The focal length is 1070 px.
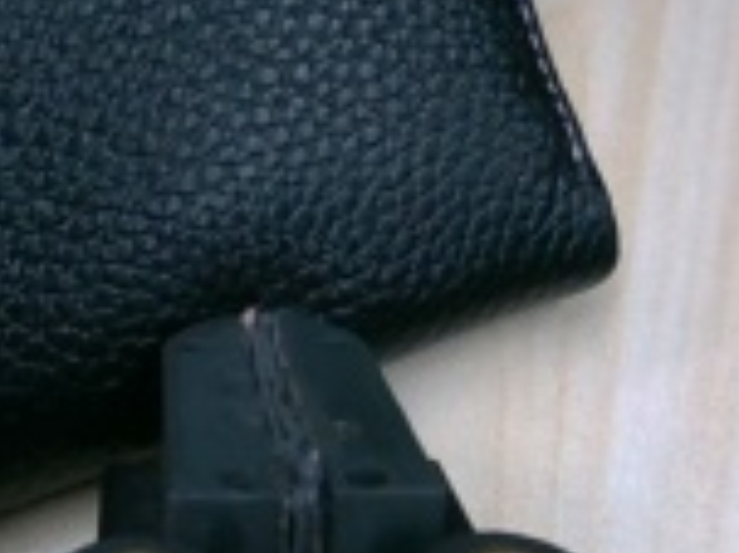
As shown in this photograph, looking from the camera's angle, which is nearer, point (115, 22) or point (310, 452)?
point (310, 452)

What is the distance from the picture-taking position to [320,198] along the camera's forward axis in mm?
112

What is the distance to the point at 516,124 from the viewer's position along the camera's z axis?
12.5 cm

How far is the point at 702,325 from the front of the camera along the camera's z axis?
0.440ft

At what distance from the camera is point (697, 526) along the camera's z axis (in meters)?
0.121

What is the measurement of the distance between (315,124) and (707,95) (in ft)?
0.204

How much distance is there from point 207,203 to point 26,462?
0.030 m

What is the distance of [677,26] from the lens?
6.22 inches

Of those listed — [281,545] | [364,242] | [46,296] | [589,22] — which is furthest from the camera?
[589,22]

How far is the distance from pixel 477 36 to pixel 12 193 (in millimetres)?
57

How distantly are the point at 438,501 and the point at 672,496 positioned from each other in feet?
0.193

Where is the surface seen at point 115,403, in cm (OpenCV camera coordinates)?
(-2.4, 1.2, 9.6)

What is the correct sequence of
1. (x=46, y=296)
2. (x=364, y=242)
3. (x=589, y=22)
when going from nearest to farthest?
(x=46, y=296), (x=364, y=242), (x=589, y=22)

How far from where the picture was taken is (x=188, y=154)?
4.36 inches

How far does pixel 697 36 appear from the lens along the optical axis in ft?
0.516

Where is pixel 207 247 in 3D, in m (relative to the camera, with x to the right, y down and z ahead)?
(-0.015, -0.003, 0.099)

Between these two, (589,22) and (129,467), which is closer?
(129,467)

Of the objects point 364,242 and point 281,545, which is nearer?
point 281,545

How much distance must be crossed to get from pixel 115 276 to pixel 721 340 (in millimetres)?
74

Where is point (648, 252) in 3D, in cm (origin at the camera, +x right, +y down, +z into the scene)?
(3.3, -0.3, 13.9)

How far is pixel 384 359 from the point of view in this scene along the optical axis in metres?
0.122

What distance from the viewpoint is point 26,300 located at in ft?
0.305
